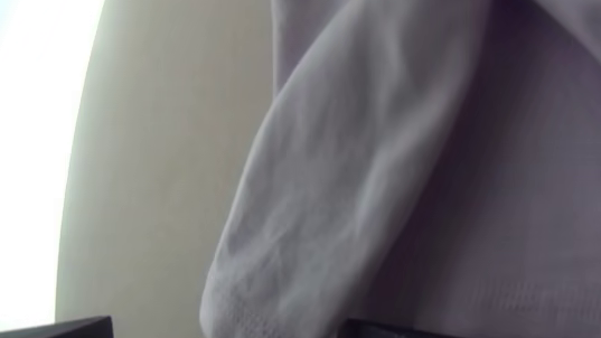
Please report the distance between the lens and the point at (113, 304). Answer: approx. 25.0 cm
Looking at this photo, what's the depth of the point at (366, 170)? Answer: approx. 10.1 cm
ok so the point at (194, 8) and the point at (508, 178), which one is further away from the camera in this shot Answer: the point at (194, 8)
Compute the depth of the point at (350, 101) in camera coordinates. Answer: approx. 10.5 cm
Determine the distance from the point at (113, 304) to the point at (366, 170). Answer: approx. 23.6 cm
Which object lies further away from the lens, the point at (268, 261) or the point at (208, 1)? Answer: the point at (208, 1)
If I drew a straight line from the point at (268, 261) to the point at (508, 178), how long would it be? Answer: approx. 7.6 cm
